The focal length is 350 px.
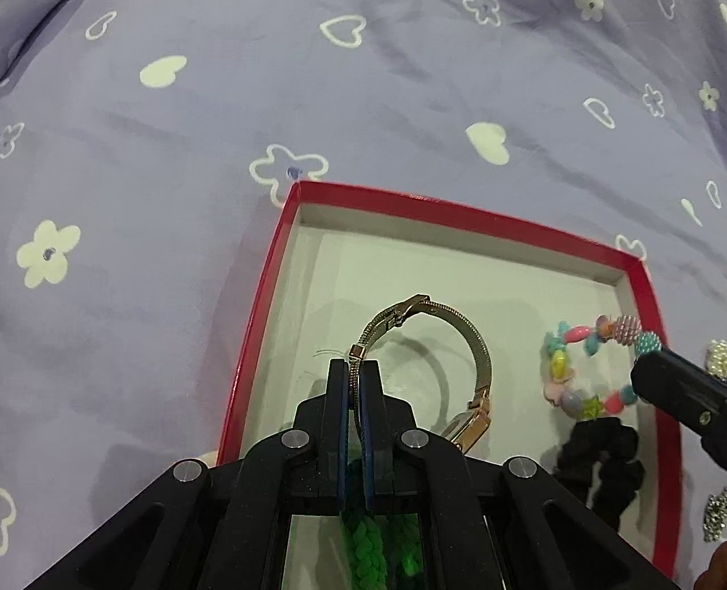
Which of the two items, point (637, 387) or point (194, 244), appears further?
point (194, 244)

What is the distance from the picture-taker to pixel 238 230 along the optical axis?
15.3cm

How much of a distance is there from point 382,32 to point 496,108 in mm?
107

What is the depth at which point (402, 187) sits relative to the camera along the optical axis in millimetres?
188

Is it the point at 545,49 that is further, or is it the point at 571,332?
the point at 545,49

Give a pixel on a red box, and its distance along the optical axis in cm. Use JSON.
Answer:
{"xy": [260, 306], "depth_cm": 12.2}

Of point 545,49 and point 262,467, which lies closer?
point 262,467

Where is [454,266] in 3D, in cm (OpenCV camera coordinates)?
(4.6, -1.4, 17.1)

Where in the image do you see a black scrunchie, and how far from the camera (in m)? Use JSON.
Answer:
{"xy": [605, 453], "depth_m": 0.117}

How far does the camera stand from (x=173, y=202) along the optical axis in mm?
152

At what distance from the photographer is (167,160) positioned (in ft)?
0.52

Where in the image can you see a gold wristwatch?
(458, 345)

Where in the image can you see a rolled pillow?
[0, 7]

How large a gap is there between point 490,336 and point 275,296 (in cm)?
10.0

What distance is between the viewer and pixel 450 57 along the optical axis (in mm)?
222

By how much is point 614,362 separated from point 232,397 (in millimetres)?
195

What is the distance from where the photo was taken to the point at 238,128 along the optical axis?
17.6cm

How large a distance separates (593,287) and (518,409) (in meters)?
0.10

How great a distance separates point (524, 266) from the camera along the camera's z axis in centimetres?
17.9

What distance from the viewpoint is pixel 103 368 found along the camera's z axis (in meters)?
0.12

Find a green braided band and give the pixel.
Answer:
(373, 560)

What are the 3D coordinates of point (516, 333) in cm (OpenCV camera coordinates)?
(7.5, 1.9, 15.9)
